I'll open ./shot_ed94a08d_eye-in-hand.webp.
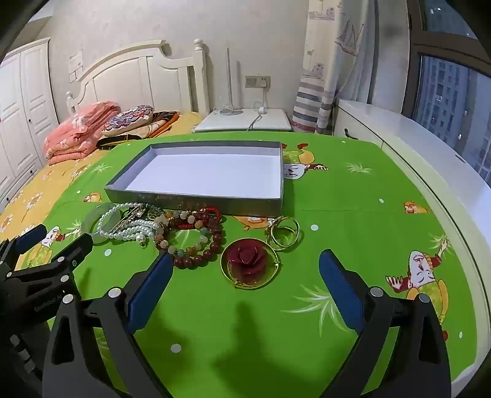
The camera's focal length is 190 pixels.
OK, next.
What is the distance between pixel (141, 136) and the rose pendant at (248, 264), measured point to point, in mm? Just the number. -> 1021
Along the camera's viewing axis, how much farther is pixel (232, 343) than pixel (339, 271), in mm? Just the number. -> 49
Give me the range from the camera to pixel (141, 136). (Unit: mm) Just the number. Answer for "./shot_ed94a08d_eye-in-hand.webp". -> 891
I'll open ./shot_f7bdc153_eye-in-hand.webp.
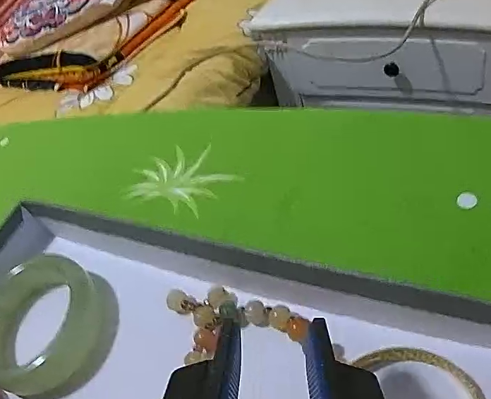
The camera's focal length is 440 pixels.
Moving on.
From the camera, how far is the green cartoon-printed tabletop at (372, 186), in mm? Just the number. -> 217
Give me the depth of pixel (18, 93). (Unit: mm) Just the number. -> 956
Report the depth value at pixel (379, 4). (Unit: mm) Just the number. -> 717
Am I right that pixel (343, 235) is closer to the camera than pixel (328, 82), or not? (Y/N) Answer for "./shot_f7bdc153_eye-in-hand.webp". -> Y
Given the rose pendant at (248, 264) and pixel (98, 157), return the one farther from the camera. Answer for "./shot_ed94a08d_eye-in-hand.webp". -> pixel (98, 157)
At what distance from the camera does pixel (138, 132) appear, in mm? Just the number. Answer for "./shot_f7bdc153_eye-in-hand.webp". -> 315
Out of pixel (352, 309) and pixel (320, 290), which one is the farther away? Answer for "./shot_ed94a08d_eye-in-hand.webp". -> pixel (320, 290)
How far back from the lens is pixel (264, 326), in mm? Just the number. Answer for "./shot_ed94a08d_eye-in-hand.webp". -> 144
